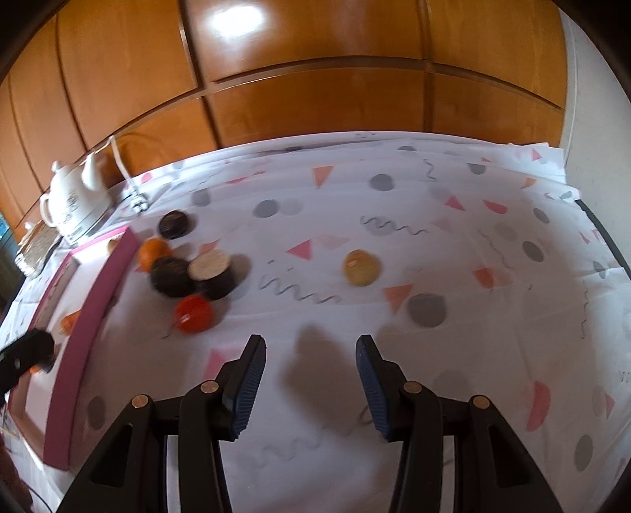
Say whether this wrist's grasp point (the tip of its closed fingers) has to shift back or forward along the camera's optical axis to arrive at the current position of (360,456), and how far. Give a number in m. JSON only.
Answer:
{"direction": "back", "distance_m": 0.026}

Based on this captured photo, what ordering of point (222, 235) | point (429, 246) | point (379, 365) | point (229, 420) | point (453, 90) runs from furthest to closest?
point (453, 90), point (222, 235), point (429, 246), point (379, 365), point (229, 420)

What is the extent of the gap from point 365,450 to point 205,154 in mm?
475

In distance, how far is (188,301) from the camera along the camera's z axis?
0.17 meters

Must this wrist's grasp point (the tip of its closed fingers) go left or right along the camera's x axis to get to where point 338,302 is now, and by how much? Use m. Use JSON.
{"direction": "right", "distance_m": 0.020}

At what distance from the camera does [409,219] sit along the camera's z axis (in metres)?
0.23

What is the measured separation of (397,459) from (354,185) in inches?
10.68

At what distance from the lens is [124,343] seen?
0.542ft

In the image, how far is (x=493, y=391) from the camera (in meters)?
0.11

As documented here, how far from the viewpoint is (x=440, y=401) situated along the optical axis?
0.232 feet

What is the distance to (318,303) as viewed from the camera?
178 mm

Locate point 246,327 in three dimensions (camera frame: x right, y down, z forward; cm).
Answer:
(-4.7, 3.8, 17.1)

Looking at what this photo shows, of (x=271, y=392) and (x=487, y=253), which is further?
(x=487, y=253)

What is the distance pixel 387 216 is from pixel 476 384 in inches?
7.09

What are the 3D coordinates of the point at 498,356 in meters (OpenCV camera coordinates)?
(0.130, 0.056, 0.124)

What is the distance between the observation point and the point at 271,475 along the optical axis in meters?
0.10

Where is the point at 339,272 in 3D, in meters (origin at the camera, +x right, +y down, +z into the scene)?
(0.024, -0.003, 0.197)

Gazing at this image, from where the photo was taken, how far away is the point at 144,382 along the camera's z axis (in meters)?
0.14

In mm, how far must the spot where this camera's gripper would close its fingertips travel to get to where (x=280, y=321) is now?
47

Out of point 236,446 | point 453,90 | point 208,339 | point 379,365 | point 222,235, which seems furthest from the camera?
point 453,90

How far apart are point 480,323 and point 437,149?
31.9 centimetres

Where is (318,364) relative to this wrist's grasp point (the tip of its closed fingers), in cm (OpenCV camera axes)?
(0.4, 1.9, 1.7)

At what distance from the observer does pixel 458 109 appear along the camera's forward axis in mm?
299

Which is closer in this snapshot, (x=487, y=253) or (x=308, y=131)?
(x=487, y=253)

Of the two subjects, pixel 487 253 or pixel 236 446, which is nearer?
pixel 236 446

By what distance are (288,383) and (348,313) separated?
63mm

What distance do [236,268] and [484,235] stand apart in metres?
0.25
